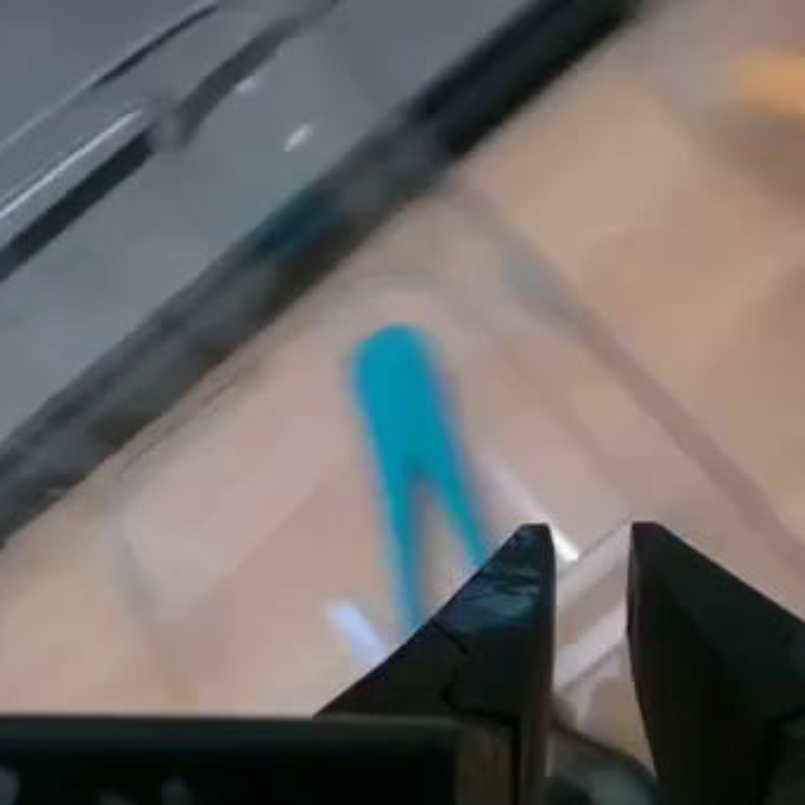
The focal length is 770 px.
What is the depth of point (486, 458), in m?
0.236
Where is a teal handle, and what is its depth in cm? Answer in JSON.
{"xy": [408, 474], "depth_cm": 23.6}
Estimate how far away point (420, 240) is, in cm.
26.6
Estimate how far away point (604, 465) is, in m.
0.229
